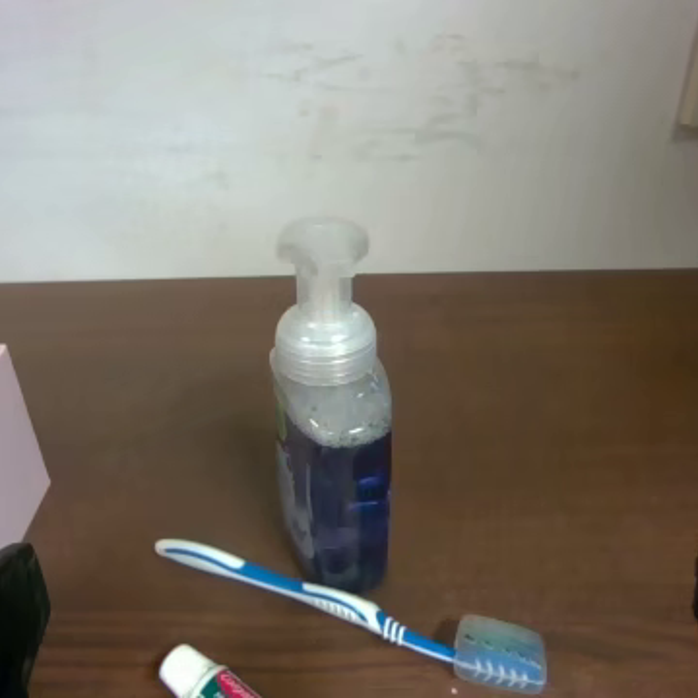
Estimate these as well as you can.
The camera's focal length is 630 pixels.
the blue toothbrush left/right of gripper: right
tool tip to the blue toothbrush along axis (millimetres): 105
